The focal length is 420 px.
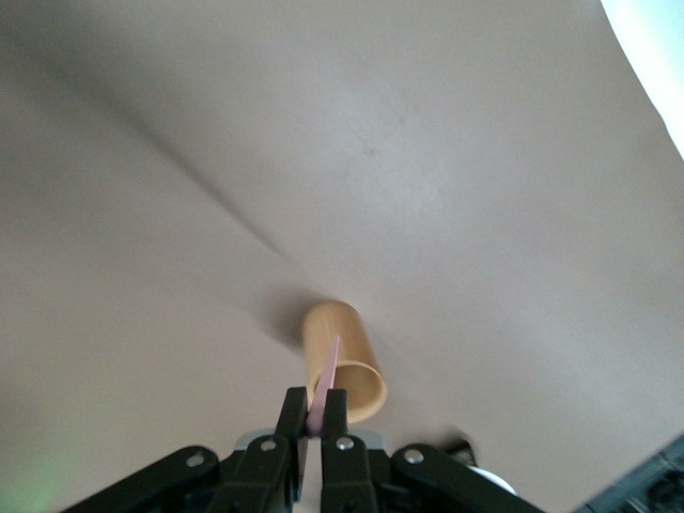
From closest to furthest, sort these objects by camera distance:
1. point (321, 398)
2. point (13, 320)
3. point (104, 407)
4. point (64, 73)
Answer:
point (321, 398)
point (64, 73)
point (13, 320)
point (104, 407)

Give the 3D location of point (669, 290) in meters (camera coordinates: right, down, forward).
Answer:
(0.472, 0.046, 0.594)

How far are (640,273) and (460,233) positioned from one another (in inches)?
11.22

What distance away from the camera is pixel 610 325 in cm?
60.3

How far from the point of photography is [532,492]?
2.393ft

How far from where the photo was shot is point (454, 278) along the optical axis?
0.534m

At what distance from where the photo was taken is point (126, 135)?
41.5 centimetres

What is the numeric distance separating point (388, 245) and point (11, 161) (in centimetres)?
40.6

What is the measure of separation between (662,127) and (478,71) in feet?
0.820

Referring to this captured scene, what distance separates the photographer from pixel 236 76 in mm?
408

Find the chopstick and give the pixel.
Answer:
(324, 386)

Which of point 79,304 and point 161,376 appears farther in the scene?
point 161,376

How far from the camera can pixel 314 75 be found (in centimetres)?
41.8

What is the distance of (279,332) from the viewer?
1.736 ft

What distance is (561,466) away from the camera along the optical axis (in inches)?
28.06

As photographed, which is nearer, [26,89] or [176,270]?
[26,89]

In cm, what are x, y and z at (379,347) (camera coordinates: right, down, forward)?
(4.8, 12.1, 56.0)

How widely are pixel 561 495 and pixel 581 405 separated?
0.697 ft
